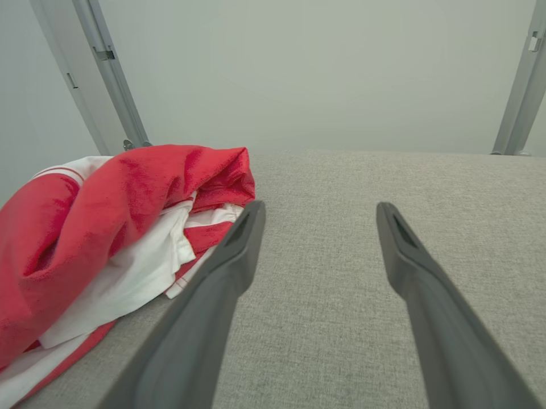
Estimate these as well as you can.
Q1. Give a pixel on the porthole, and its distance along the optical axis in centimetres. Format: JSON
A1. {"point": null, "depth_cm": null}

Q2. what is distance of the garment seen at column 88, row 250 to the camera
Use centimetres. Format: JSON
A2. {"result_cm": 17.1}

